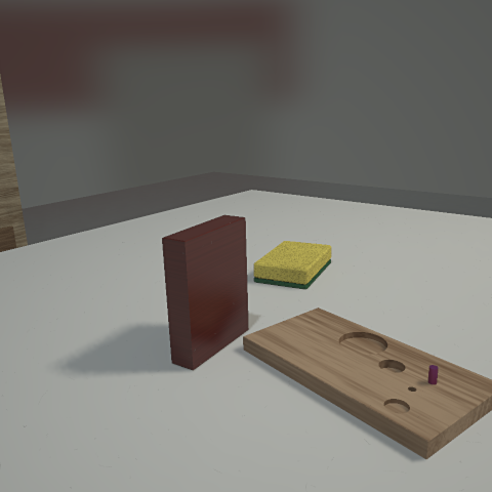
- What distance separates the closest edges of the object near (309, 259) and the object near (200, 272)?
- 11.5cm.
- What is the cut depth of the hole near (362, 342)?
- 0.6cm.
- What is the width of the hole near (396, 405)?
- 1.7cm.
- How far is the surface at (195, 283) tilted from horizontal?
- 90°.
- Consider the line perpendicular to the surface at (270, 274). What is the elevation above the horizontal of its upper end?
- 2°.
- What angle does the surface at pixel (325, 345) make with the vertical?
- 90°.
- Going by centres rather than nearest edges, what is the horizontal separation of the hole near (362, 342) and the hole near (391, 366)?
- 4.0cm.
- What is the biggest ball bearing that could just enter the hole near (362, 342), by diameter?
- 4.0cm.
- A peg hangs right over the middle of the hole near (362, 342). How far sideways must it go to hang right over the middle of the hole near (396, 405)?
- 8.9cm.
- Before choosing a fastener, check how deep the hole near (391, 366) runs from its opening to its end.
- 0.7cm.
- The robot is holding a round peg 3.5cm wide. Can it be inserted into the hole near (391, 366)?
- No.
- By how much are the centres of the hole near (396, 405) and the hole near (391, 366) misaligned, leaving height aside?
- 5.2cm.
